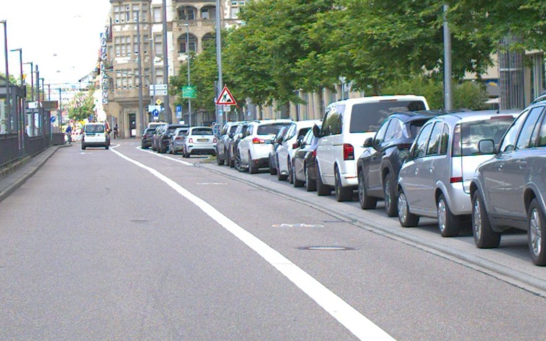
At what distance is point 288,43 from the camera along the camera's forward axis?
75.7 meters

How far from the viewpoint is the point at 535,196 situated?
20.0m

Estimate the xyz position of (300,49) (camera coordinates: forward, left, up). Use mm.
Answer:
(73522, -1091, 4696)

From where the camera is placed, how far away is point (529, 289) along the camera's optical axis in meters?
17.5

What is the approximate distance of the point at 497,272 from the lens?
19.7 m

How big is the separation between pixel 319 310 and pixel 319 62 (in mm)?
59727

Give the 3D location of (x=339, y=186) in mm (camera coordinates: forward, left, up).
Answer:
(38296, -1355, -331)

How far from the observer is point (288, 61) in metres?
75.8

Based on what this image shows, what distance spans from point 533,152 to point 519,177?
21.0 inches

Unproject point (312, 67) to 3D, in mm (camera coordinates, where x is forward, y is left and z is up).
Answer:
(75459, -1575, 4104)

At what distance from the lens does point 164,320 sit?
1409 centimetres

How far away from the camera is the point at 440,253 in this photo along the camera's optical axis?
2255cm

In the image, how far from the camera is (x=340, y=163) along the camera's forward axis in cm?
3768

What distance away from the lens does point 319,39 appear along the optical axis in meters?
74.5
